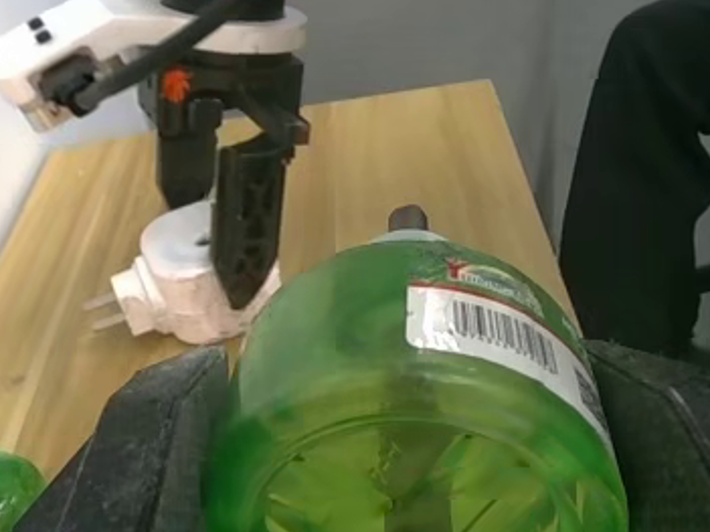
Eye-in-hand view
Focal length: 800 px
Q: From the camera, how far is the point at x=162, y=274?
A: Maybe 0.323 meters.
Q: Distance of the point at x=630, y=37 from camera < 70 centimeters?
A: Nope
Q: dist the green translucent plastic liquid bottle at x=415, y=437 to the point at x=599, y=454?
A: My estimate is 0.018 meters.
